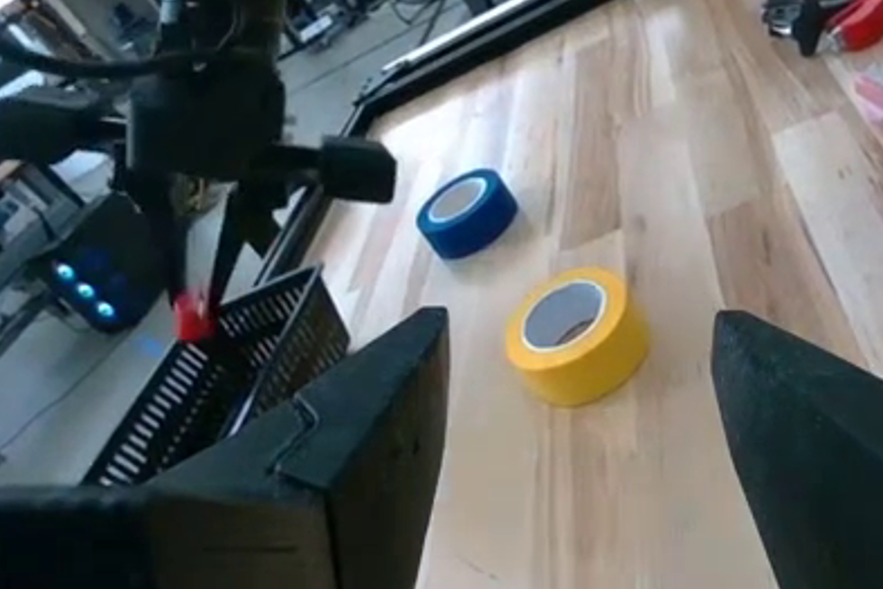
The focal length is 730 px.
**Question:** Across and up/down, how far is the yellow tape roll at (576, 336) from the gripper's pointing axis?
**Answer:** Right by 0.9 cm; down by 9.6 cm

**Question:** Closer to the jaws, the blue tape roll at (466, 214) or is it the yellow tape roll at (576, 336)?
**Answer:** The yellow tape roll

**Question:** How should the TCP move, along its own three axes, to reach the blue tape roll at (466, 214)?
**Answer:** Left by 5.0 cm; down by 8.9 cm; forward by 32.7 cm

